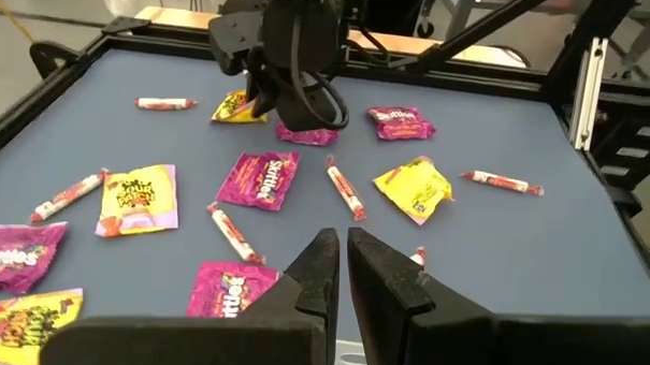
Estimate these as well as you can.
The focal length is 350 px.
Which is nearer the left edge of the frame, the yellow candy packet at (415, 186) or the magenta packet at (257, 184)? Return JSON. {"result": "the magenta packet"}
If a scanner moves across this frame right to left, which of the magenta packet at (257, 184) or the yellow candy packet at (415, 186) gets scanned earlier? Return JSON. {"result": "the yellow candy packet"}
